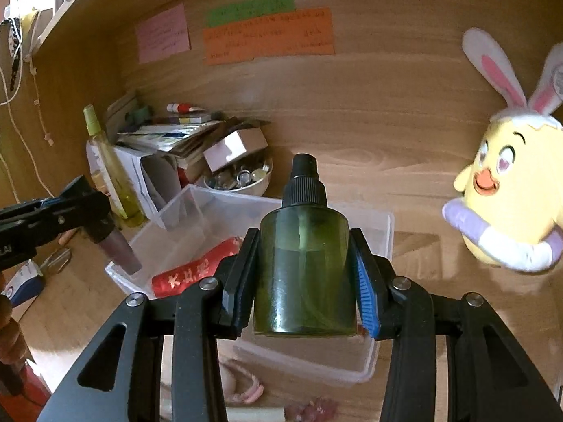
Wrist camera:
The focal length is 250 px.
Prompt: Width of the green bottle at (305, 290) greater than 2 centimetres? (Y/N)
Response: Y

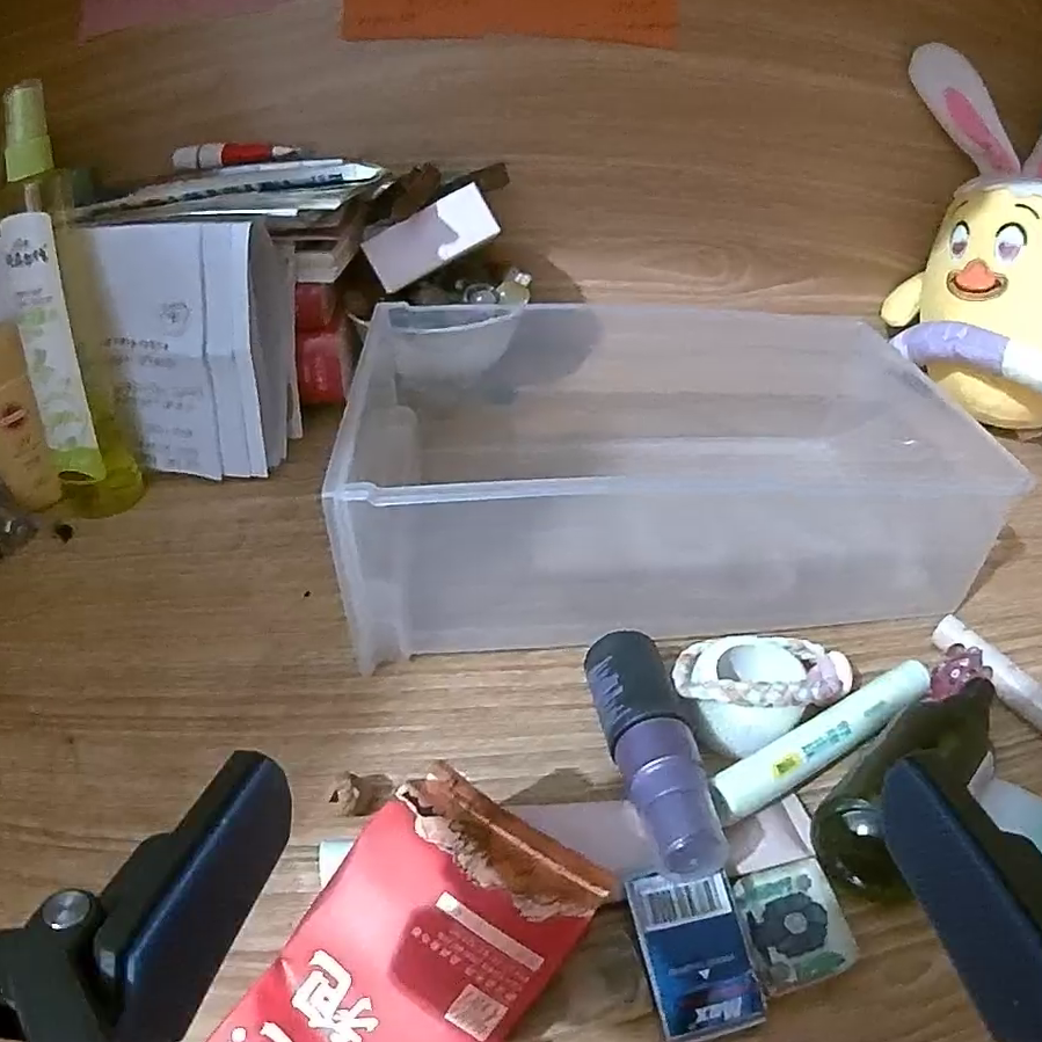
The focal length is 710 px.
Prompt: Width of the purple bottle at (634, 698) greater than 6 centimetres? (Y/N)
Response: N

